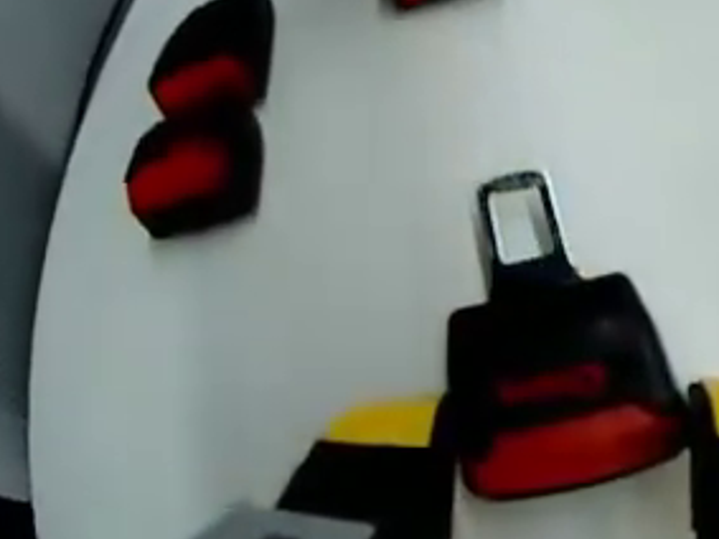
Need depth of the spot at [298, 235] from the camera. 18.2 cm or so.
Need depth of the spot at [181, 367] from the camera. 17.7 cm or so.
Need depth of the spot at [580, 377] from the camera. 10.2 cm or so.
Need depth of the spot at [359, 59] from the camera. 21.4 cm or so.
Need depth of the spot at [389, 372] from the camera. 14.9 cm or so.
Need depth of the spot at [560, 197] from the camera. 15.2 cm or so.
